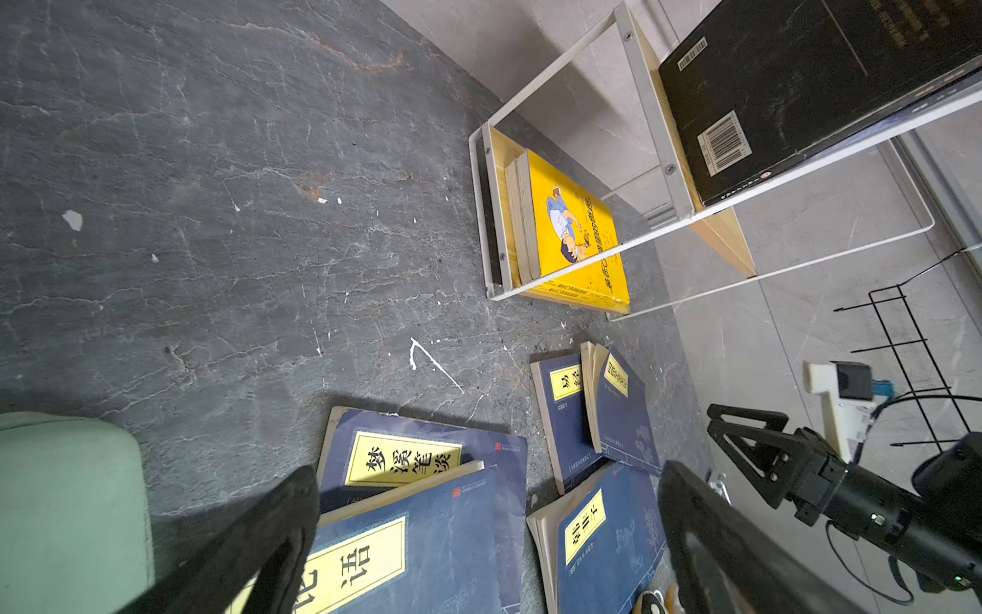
the labelled navy book seen at 619,418 separation from fingertips: 40.5 centimetres.
the yellow book seen at 564,228 offset from gripper (L/R): 9.3 centimetres right.
fingers to the yellow book seen at 564,228 forward along the gripper's pointing direction: 33.7 centimetres.
